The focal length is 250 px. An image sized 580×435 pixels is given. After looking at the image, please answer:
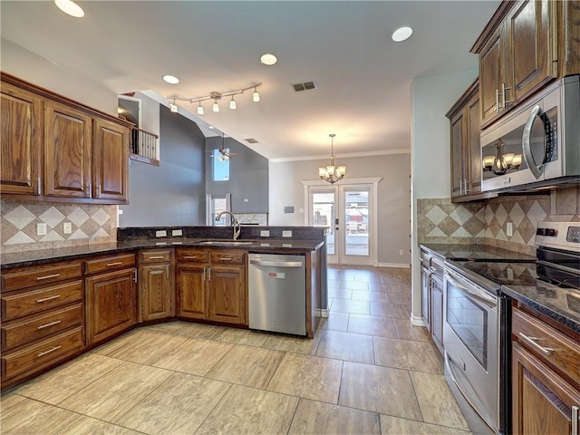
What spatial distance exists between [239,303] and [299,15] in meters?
2.66

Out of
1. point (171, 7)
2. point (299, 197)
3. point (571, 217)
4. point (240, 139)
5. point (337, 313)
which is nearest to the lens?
point (571, 217)

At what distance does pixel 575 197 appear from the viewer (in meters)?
1.50

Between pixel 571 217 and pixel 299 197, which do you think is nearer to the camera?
pixel 571 217

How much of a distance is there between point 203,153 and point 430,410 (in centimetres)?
971

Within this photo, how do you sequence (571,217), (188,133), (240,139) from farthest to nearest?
1. (188,133)
2. (240,139)
3. (571,217)

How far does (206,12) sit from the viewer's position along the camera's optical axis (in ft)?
6.10

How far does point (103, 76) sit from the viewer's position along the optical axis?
9.04 ft

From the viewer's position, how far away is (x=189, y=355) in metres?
2.21

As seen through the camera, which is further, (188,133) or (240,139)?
(188,133)

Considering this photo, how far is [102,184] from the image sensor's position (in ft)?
8.68

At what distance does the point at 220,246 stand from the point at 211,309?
71 cm

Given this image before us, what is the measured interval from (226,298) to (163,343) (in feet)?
2.31

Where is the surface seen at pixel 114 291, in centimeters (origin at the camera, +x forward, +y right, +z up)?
(244, -174, -73)

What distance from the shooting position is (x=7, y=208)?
2.16 metres

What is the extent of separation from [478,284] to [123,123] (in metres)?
3.64

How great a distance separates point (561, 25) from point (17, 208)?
12.9 feet

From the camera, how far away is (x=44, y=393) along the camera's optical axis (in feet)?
5.67

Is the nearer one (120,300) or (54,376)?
(54,376)

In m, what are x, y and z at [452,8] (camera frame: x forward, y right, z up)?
(1.83, 1.21, 1.55)

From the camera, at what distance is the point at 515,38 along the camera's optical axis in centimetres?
138

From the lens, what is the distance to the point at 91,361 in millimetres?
2115

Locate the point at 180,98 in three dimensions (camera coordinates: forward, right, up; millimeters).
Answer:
(3250, -1440, 1572)
